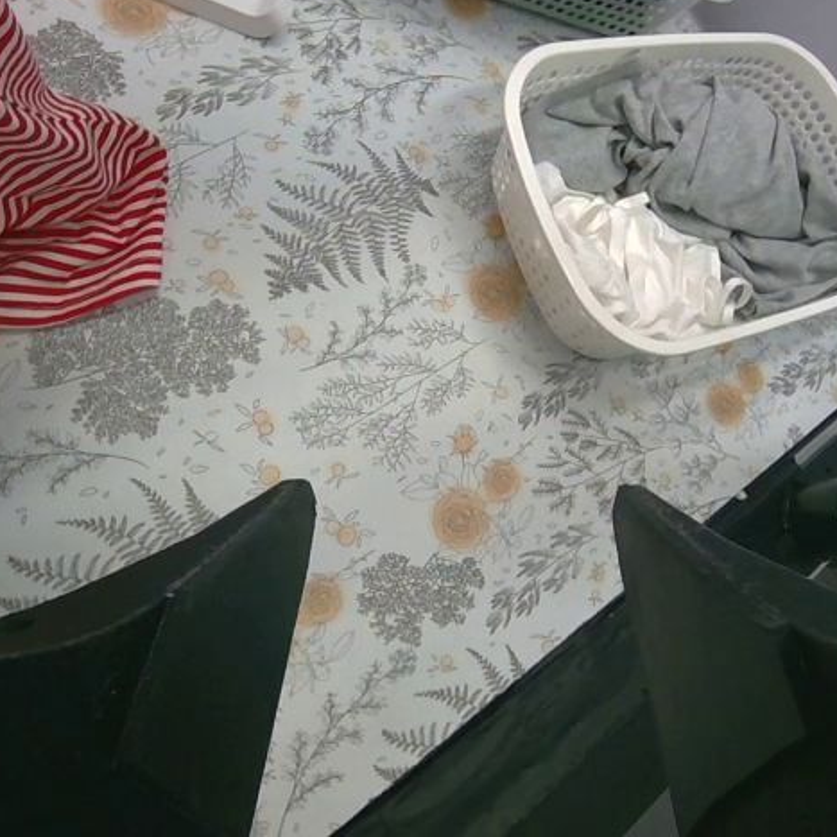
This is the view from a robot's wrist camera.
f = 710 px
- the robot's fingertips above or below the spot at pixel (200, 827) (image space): Above.
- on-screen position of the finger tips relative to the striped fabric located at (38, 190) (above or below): Below.
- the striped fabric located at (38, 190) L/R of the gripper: Left.
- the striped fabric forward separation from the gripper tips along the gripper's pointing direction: 0.234 m.
